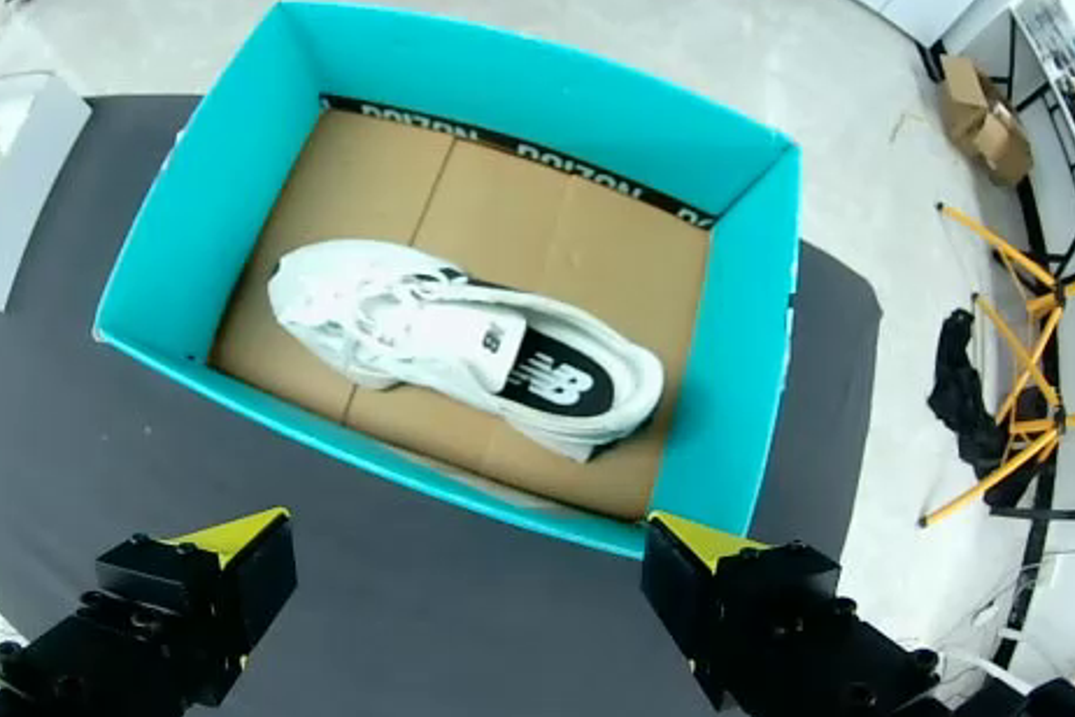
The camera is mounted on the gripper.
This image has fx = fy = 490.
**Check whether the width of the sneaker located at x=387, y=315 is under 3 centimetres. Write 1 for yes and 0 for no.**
0

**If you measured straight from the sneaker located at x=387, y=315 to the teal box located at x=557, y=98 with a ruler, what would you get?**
About 202 millimetres, straight-line.

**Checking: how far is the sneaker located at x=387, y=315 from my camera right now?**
Looks like 312 millimetres.

